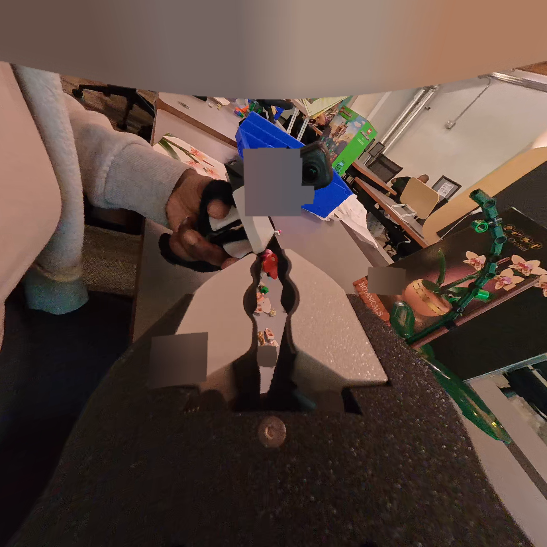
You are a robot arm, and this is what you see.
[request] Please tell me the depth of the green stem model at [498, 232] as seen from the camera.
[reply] 16.9 cm
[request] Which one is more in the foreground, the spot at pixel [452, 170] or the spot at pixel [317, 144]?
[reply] the spot at pixel [317, 144]
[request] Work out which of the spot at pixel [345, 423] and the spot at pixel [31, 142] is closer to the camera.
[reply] the spot at pixel [345, 423]
